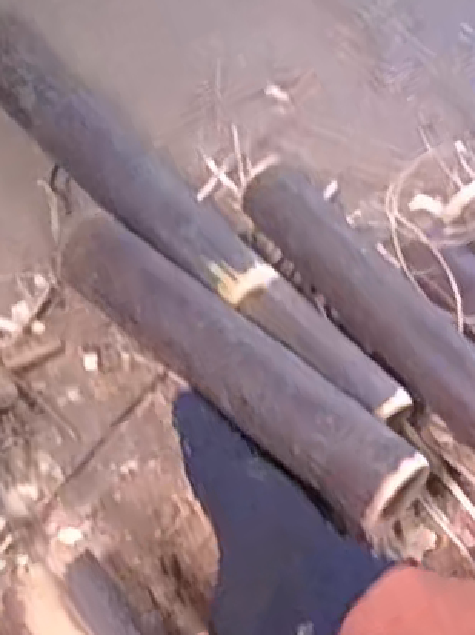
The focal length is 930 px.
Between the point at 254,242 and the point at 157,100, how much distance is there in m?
0.201

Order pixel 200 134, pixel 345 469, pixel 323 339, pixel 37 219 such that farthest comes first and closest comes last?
pixel 200 134
pixel 37 219
pixel 323 339
pixel 345 469

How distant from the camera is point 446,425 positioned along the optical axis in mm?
733

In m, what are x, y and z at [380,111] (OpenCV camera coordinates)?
(0.146, -0.210, 0.966)

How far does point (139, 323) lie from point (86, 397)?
3.11 inches

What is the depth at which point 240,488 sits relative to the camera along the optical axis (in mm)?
607

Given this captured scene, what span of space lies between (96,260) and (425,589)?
364 mm

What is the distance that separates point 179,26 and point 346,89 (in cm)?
19.1

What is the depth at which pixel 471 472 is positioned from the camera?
72.4 centimetres

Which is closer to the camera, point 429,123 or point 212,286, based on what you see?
point 212,286

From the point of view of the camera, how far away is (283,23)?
103.3 cm

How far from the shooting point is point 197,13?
102.5 cm

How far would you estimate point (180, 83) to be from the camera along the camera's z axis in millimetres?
958

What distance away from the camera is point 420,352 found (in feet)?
2.420

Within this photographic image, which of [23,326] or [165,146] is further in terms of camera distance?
[165,146]

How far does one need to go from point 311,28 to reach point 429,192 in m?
0.247

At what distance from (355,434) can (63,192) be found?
38.5cm

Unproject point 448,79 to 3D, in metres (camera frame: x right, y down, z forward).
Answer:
(0.223, -0.252, 1.002)

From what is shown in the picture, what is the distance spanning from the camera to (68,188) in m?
0.863

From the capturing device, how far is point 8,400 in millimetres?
729

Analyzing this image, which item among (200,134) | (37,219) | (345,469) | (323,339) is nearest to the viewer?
(345,469)

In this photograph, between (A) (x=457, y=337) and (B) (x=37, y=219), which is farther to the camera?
(B) (x=37, y=219)

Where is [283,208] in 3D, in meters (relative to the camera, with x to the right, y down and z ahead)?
(0.039, -0.091, 0.787)
